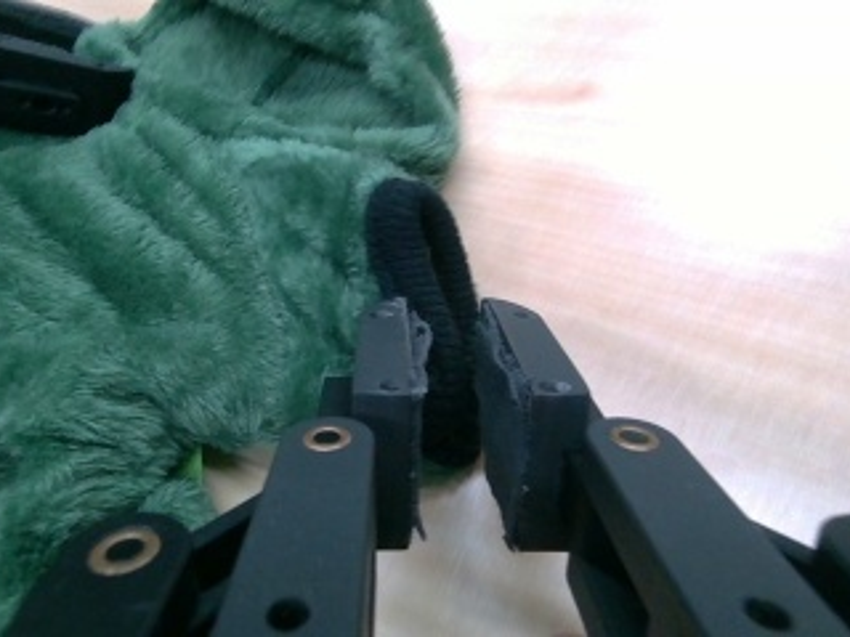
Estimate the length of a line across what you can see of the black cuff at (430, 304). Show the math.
Actual span ≈ 5.5 cm
Edge pixels: (394, 178), (475, 461)
Span in the image = √((475 − 394)² + (461 − 178)²) = 294 px
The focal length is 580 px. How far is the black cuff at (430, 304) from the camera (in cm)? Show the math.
Depth = focal length × actual span ÷ span in the image = 580 × 5.5 ÷ 294 = 10.9 cm
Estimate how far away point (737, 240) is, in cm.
13.0
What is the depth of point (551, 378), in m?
0.07
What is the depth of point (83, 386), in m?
0.10
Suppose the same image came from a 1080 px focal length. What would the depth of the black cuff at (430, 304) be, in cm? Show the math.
Depth = focal length × actual span ÷ span in the image = 1080 × 5.5 ÷ 294 = 20.2 cm
